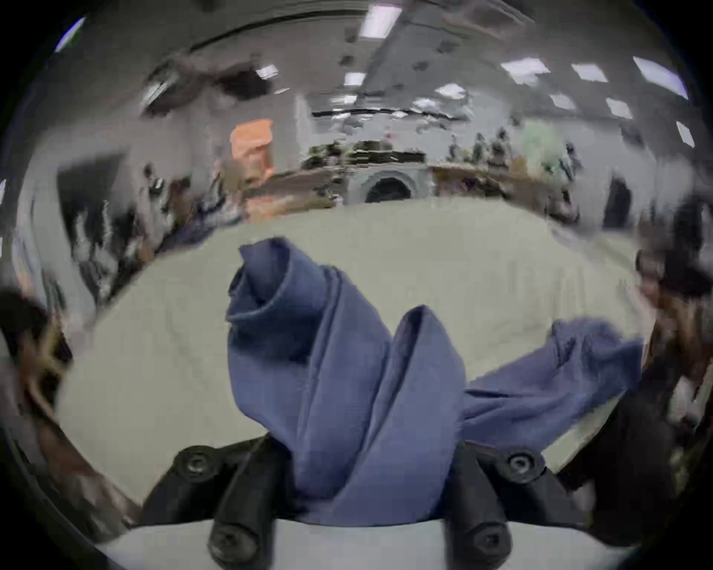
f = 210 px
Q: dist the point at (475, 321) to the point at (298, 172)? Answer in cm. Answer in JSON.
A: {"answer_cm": 161.2}
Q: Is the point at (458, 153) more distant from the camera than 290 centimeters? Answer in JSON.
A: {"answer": true}
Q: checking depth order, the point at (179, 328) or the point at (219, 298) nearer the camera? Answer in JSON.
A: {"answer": "point at (179, 328)"}
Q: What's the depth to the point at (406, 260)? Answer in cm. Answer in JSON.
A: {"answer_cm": 47.7}
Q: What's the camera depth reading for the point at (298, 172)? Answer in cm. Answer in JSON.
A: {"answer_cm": 144.7}
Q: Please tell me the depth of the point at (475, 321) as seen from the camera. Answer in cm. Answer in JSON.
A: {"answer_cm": 29.8}
